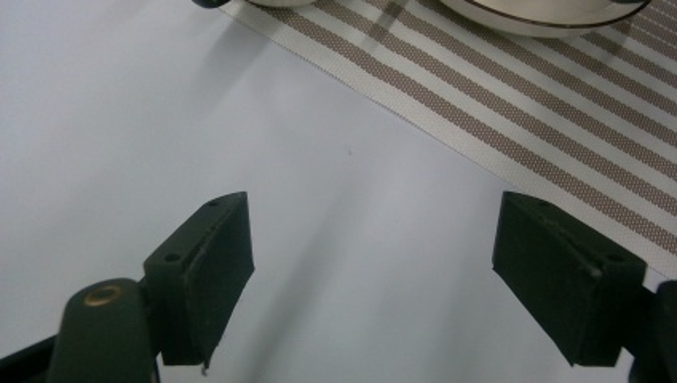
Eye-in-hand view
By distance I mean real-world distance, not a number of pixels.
distance from pixel (187, 264) to pixel (109, 130) is roughly 14.4 cm
Along the camera's viewing axis, pixel (109, 130) is 17.3 cm out.
Straight-line distance, pixel (158, 185) to pixel (323, 48): 11.7 cm.
Pixel (323, 48) sits 20.1 cm from the camera.
